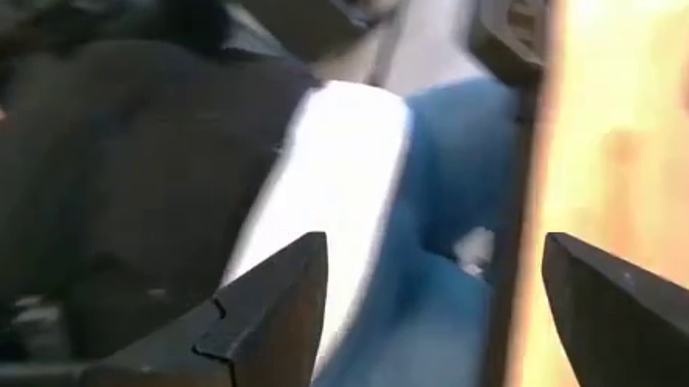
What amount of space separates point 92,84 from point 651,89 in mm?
537

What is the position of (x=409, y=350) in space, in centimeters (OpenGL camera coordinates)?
(6.9, -16.4, -52.8)

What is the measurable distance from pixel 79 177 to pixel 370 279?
30.3 centimetres

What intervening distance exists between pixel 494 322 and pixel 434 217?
367mm

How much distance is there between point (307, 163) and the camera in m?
0.533

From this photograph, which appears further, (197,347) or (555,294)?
(555,294)

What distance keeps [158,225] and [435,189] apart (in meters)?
0.305

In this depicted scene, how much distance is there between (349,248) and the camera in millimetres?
502

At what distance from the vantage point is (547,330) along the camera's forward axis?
213mm

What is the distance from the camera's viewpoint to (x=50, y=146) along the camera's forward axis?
0.517 meters

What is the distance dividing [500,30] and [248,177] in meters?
0.320

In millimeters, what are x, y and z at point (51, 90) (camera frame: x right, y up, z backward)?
(-305, 109, -550)

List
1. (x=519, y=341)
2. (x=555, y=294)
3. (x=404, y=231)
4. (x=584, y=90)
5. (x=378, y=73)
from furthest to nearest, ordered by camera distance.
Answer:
(x=378, y=73) → (x=404, y=231) → (x=584, y=90) → (x=519, y=341) → (x=555, y=294)

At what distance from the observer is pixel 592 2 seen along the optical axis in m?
0.279

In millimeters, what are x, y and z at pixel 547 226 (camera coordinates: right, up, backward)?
(99, -16, -236)

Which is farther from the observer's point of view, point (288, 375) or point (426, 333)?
point (426, 333)

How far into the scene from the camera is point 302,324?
0.286ft

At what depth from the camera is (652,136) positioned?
0.211 m

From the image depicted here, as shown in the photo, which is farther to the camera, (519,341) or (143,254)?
(143,254)

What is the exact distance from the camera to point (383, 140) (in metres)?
0.566

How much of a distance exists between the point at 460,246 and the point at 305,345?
1.784ft

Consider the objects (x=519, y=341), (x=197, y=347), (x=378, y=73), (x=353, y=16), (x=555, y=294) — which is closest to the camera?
(x=197, y=347)

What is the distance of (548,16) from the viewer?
0.301 m
